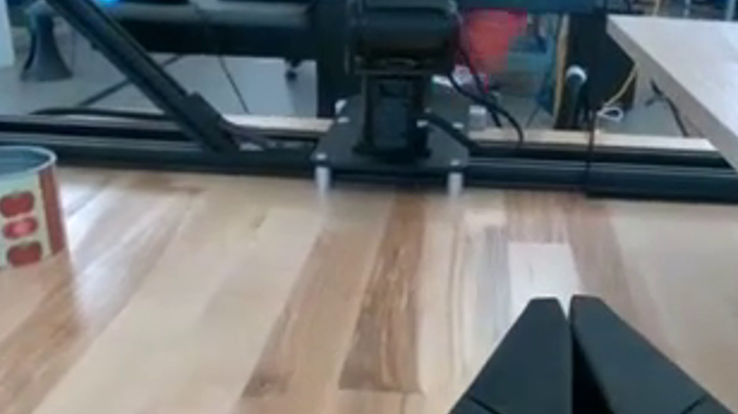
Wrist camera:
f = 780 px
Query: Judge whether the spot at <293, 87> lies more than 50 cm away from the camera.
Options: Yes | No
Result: Yes
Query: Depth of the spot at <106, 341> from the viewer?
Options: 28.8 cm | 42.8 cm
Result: 42.8 cm
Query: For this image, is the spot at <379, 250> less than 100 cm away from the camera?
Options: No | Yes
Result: Yes
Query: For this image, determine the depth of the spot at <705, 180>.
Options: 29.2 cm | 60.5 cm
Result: 60.5 cm
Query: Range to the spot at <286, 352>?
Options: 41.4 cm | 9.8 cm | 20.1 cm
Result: 41.4 cm
